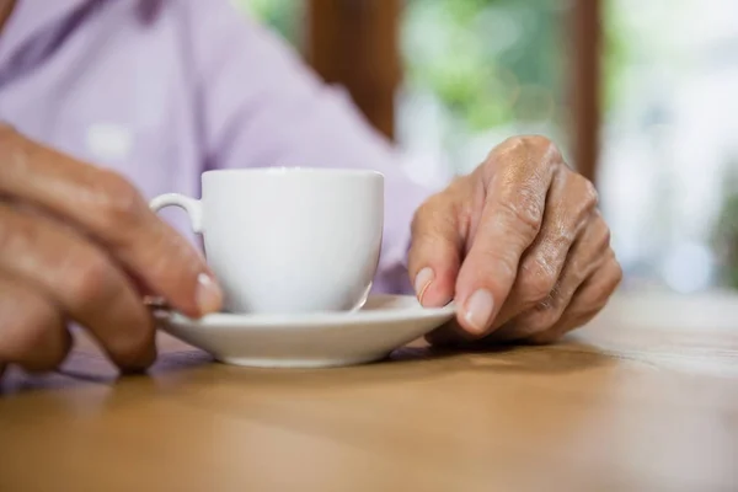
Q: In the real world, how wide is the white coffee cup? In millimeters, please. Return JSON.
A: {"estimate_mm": 58}
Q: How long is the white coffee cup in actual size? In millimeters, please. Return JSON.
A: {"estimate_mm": 93}
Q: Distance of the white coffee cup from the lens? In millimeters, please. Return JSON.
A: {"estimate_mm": 498}
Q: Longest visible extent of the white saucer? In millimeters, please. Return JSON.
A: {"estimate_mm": 109}
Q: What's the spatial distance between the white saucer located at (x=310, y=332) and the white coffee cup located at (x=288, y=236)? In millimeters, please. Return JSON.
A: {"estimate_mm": 52}
